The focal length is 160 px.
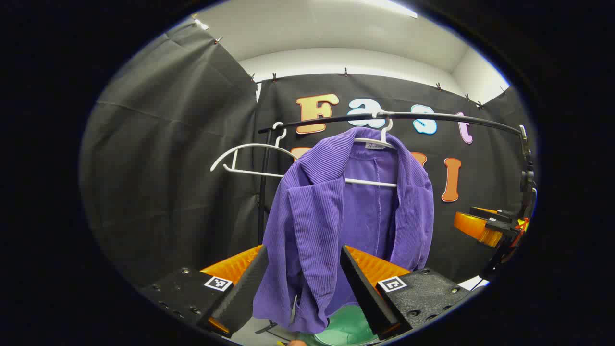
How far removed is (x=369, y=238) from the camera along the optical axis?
0.282 m

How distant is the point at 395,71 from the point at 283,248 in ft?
7.171

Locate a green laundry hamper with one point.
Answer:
[348, 329]

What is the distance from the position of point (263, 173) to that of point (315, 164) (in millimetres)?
219

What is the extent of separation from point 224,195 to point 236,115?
505 millimetres

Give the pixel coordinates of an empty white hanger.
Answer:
(250,158)

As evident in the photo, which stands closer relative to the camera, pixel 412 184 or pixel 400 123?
pixel 412 184

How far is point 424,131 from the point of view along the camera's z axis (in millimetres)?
701

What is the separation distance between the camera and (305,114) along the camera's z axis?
2.857 feet

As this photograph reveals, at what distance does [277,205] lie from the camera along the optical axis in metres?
0.241

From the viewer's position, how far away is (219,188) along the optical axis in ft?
2.130

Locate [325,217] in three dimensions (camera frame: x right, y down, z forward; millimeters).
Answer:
(27, 72, 220)

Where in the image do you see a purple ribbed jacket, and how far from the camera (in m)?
(336,211), 0.227 m

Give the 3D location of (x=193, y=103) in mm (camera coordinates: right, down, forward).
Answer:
(-466, -339, 437)

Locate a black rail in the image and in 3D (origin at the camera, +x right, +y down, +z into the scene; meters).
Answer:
(409,117), at (0.238, -0.154, 0.274)

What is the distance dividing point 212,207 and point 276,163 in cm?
49.3

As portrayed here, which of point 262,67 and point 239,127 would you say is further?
point 262,67

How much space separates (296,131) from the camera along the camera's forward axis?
845 millimetres

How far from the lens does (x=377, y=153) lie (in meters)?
0.308

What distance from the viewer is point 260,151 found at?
917 mm

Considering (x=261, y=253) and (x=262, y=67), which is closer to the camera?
(x=261, y=253)
